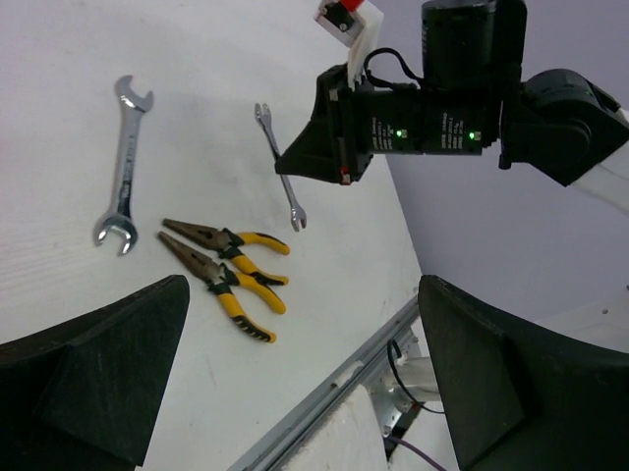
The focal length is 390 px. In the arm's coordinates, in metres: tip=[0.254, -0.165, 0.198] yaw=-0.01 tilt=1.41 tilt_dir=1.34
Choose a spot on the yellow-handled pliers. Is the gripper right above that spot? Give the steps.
Yellow-handled pliers: at (219, 279)
Spot straight below the gripper: (72, 339)
Gap right in the picture: about 0.112 m
Gap up in the picture: about 0.070 m
Picture right, in the arm's axes = (cos(yaw), sin(yaw)) = (cos(-0.01), sin(-0.01)) = (1.000, -0.010)
Picture up, in the arm's axes = (-sin(yaw), cos(yaw)) = (0.010, 1.000)
Move = gap right * picture right + gap up * picture up = 0.112 * (1.000, -0.010) + 0.070 * (0.010, 1.000) = (0.113, 0.069) m
New position = tip + move = (0.254, -0.165) + (0.113, 0.069) = (0.367, -0.096) m
Length of the move = sqrt(0.113^2 + 0.069^2) = 0.132 m
Lined up (within 0.02 m)? 0.132 >= 0.02, so no
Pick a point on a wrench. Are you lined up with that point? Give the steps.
Wrench: at (262, 112)
Spot straight below the gripper: (72, 339)
Gap right in the picture: about 0.158 m
Gap up in the picture: about 0.314 m
Picture right, in the arm's axes = (cos(yaw), sin(yaw)) = (cos(-0.01), sin(-0.01)) = (1.000, -0.010)
Picture up, in the arm's axes = (-sin(yaw), cos(yaw)) = (0.010, 1.000)
Move = gap right * picture right + gap up * picture up = 0.158 * (1.000, -0.010) + 0.314 * (0.010, 1.000) = (0.161, 0.312) m
New position = tip + move = (0.254, -0.165) + (0.161, 0.312) = (0.415, 0.147) m
Length of the move = sqrt(0.161^2 + 0.312^2) = 0.351 m
Lined up (within 0.02 m)? 0.351 >= 0.02, so no
